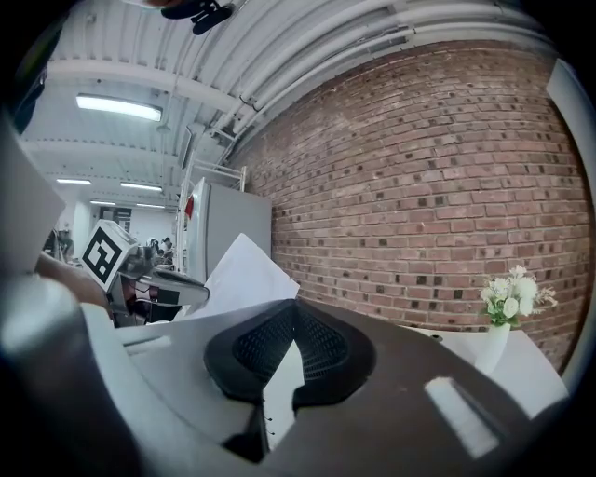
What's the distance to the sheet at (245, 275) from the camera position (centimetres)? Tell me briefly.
Approximately 23.4 centimeters.
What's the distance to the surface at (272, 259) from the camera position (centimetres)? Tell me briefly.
Approximately 120.3 centimeters.
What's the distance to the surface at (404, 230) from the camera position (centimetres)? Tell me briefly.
Approximately 56.5 centimeters.
